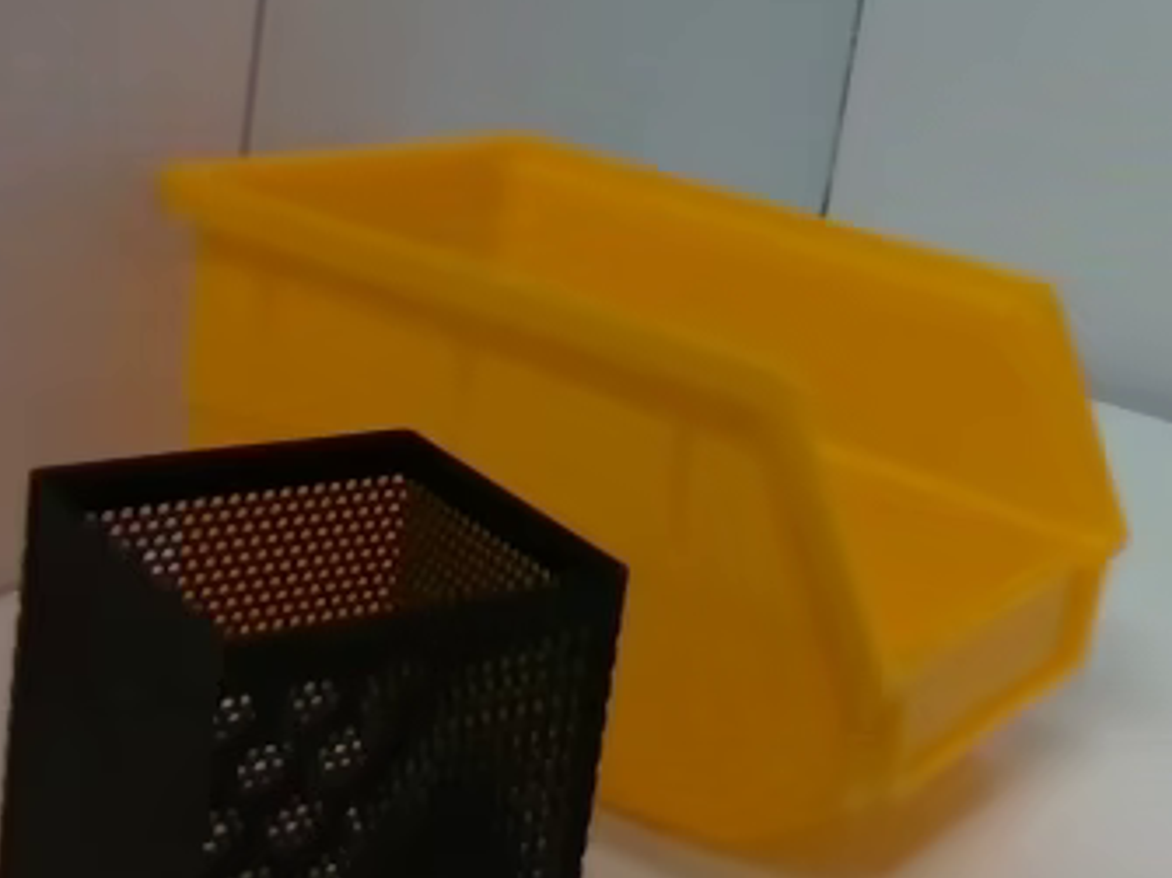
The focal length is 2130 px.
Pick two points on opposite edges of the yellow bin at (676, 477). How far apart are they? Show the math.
Actual span: about 23.7 cm
Edge pixels: (185, 369), (1094, 626)
Apparent span = sqrt((1094 - 185)^2 + (626 - 369)^2) = 945 px
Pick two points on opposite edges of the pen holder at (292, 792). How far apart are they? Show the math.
Actual span: about 9.7 cm
Edge pixels: (10, 734), (595, 783)
Apparent span = sqrt((595 - 10)^2 + (783 - 734)^2) = 587 px
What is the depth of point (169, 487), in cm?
36.7
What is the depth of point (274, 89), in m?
0.601
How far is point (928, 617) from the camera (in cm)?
56.3
